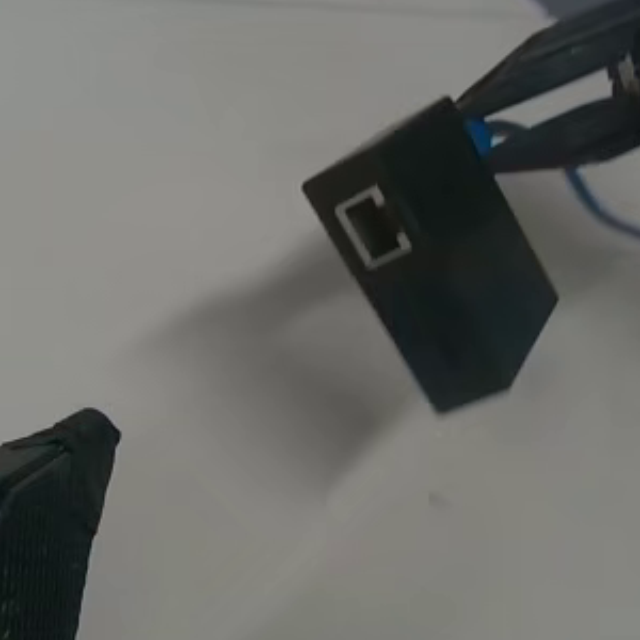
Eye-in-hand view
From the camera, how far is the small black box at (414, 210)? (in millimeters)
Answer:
roughly 172 millimeters
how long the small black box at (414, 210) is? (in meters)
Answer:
roughly 0.058 meters
